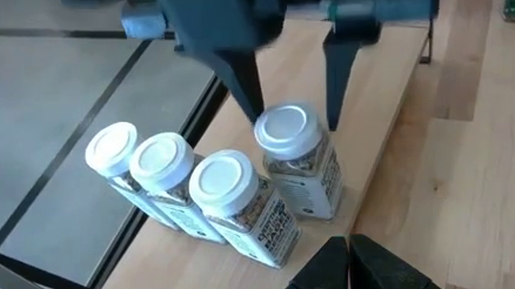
Question: With the gripper opened to 3 inches, will the lid at (162, 155) fit between the fingers? (Y/N)
Answer: Y

Question: Tell me the distance from the camera to the white-capped jar at (239, 200). In inches, please. No need to be exact. Number only.
Answer: 9

Question: Estimate depth: the lid at (162, 155). In inches, please. No need to be exact. Number only.
Answer: 11

